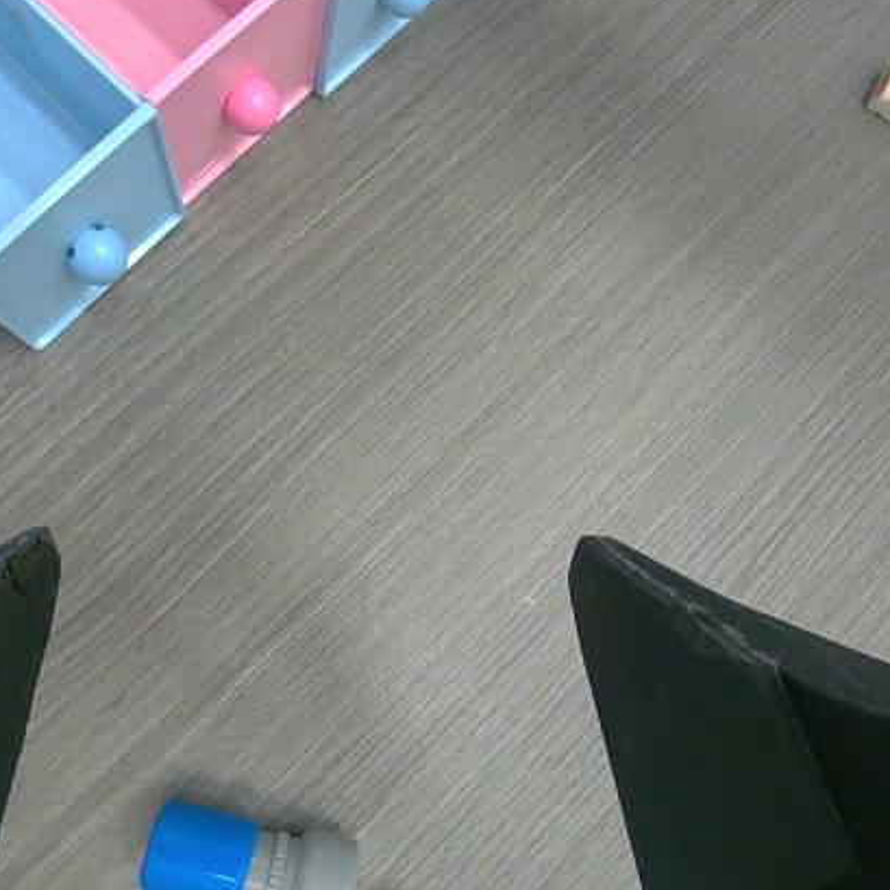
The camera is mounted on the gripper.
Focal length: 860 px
[request] If the gripper were to line up with the pink bin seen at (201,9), would it shift left or right?
[reply] left
[request] 0.2 metres forward along the gripper axis — would that still leave it short of the pink bin? Return a boolean.
[reply] true
